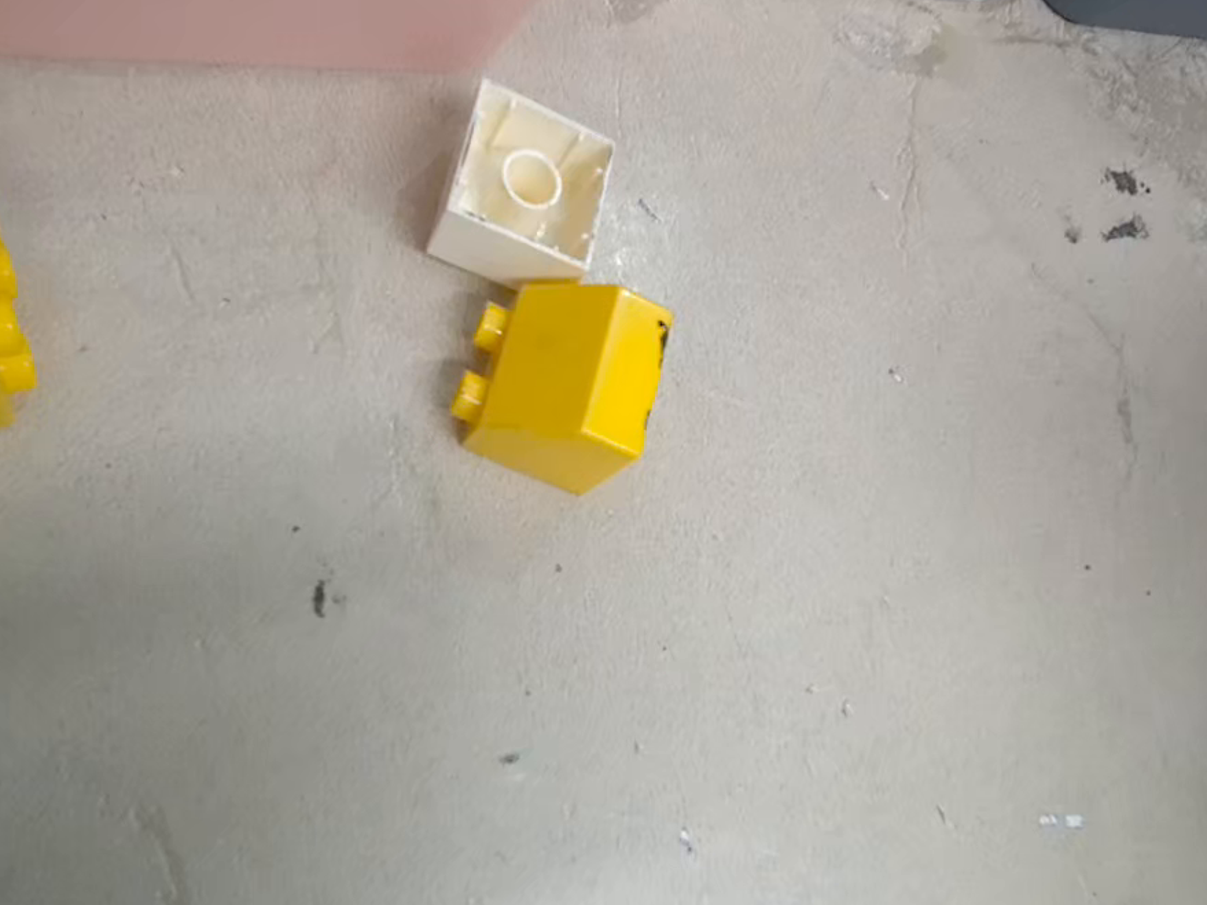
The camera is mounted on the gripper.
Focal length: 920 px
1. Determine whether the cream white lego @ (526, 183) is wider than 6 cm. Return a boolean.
false
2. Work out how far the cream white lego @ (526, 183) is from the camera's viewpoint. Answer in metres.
I'd estimate 0.20 m.
